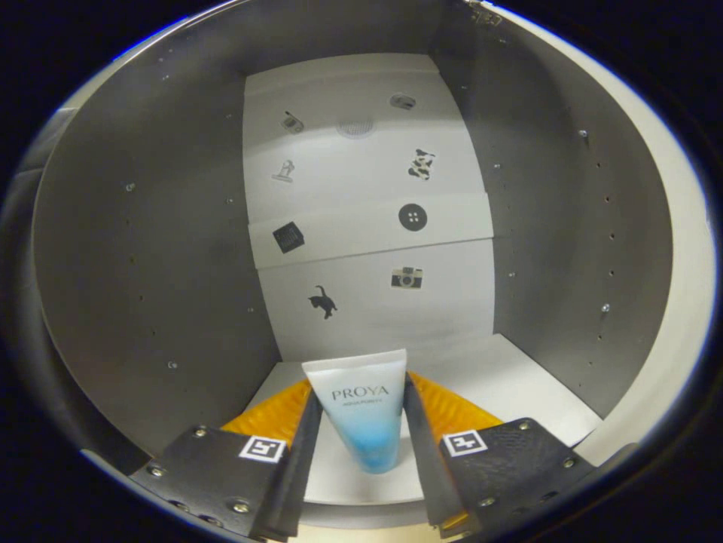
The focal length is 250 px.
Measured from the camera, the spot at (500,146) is 0.24m away.
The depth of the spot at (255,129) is 0.31m.
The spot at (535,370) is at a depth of 0.22m.
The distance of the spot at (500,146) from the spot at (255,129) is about 0.36m.
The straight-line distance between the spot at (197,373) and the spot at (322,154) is 0.35m.
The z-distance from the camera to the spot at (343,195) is 0.33m.
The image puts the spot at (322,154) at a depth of 0.32m.
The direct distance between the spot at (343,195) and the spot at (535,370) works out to 0.36m.
